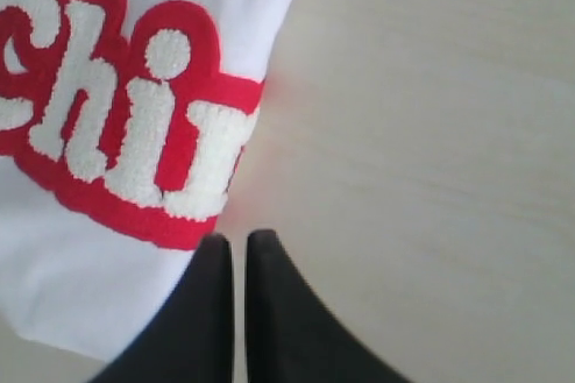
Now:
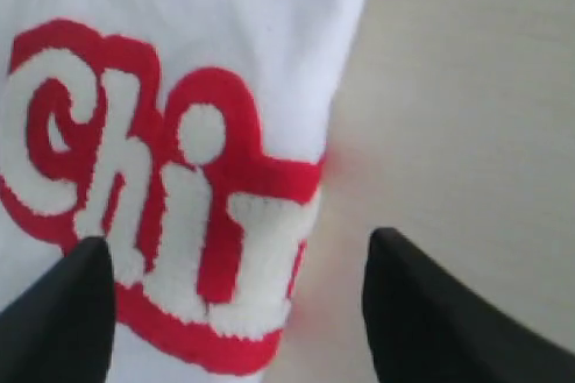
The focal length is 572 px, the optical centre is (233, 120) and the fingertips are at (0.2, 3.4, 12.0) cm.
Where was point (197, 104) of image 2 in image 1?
[165, 29]
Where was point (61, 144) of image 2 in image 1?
[18, 67]
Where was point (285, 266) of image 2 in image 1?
[229, 163]
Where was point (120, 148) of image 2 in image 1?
[83, 68]
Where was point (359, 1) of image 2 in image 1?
out of view
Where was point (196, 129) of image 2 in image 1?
[163, 50]
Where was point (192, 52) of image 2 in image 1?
out of view
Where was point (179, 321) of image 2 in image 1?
[137, 206]
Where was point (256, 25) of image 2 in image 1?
out of view
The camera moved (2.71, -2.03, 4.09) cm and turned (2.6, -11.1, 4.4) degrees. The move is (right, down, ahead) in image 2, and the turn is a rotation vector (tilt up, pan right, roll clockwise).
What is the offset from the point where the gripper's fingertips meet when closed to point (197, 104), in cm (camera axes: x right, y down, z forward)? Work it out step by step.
In image 1: (165, 29)
Lens distortion: small
With the camera's turn undone = (165, 29) rotated by (-2.6, 11.1, -4.4) degrees = (270, 57)
Disparity in x = 270 - 197 = 73 px
Pixels from centre = 270 - 233 = 37 px
Depth = (focal length * move right - pixels from centre * move ahead) / disparity = (572 * 2.71 - 37 * 4.09) / 73 = (1550.12 - 151.33) / 73 = 1398.79 / 73 = 19.2 cm
Right of the camera = (x - centre x) * depth / focal length = (197 - 233) * 19.2 / 572 = -1.2 cm
Down from the camera = (y - centre y) * depth / focal length = (104 - 120) * 19.2 / 572 = -0.5 cm
Offset = (right, down, depth) - fingertips = (-1.2, -0.5, 19.2) - (0.2, 3.4, 12.0) = (-1.4, -3.9, 7.2) cm
Would closing now pinch that exact spot? no
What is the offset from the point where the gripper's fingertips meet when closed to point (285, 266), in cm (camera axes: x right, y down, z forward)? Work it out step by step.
In image 1: (229, 163)
Lens distortion: small
With the camera's turn undone = (229, 163) rotated by (-2.6, 11.1, -4.4) degrees = (346, 186)
Disparity in y = 186 - 266 = -80 px
Pixels from centre = 186 - 120 = 66 px
Depth = (focal length * move down - pixels from centre * move ahead) / disparity = (572 * (-2.03) - 66 * 4.09) / (-80) = (-1161.16 - 269.94) / (-80) = -1431.1 / (-80) = 17.9 cm
Right of the camera = (x - centre x) * depth / focal length = (285 - 233) * 17.9 / 572 = 1.6 cm
Down from the camera = (y - centre y) * depth / focal length = (266 - 120) * 17.9 / 572 = 4.6 cm
Offset = (right, down, depth) - fingertips = (1.6, 4.6, 17.9) - (0.2, 3.4, 12.0) = (1.4, 1.2, 5.9) cm
Would closing now pinch that exact spot? no
